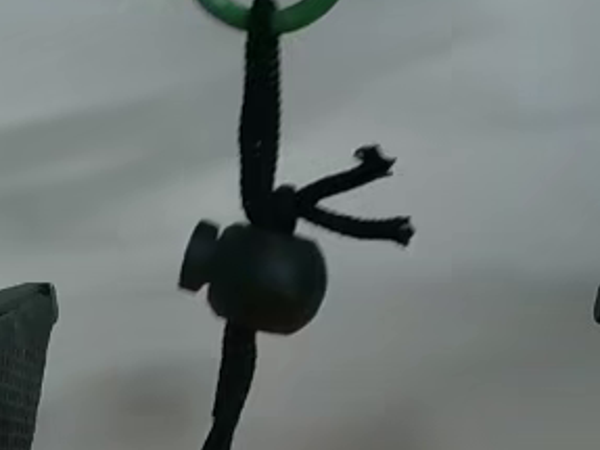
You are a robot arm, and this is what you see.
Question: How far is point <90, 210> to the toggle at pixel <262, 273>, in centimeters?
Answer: 10.0 cm

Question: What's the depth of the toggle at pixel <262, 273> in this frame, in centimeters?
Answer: 10.4 cm

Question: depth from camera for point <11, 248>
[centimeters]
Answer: 18.5 cm

